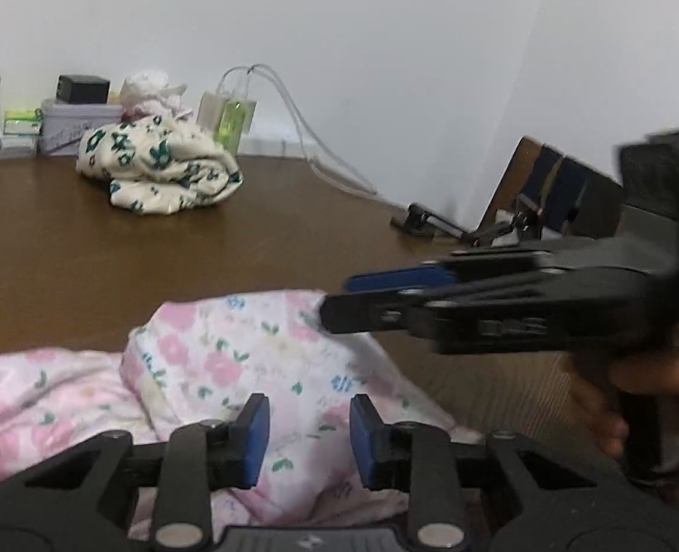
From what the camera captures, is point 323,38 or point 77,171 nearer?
point 77,171

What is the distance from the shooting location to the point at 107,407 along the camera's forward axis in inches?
5.98

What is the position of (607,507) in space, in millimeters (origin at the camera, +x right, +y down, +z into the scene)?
(47, 38, 59)

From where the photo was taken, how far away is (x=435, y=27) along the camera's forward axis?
0.871m

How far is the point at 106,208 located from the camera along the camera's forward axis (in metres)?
0.371

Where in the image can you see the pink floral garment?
(216, 358)

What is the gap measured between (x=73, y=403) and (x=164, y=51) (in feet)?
1.888

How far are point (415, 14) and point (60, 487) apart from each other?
0.979 meters

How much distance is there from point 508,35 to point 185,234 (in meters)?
1.108

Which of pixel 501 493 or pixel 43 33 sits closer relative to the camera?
pixel 501 493

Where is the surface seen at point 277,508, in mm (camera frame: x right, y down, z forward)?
(-20, 76, 132)

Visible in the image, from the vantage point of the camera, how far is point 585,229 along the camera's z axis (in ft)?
2.782

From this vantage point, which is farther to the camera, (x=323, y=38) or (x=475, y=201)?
(x=475, y=201)

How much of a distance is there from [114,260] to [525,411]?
0.320 metres

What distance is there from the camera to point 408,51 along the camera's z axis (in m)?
0.859

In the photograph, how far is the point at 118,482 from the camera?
7.3 cm

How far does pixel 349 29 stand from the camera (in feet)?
2.429

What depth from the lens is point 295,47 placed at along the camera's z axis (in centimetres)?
69.1
